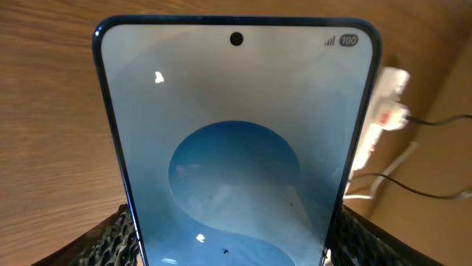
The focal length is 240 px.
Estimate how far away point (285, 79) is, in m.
0.065
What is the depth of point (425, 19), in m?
0.448
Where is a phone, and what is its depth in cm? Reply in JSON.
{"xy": [237, 91], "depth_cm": 6.6}
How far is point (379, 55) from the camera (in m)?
0.063
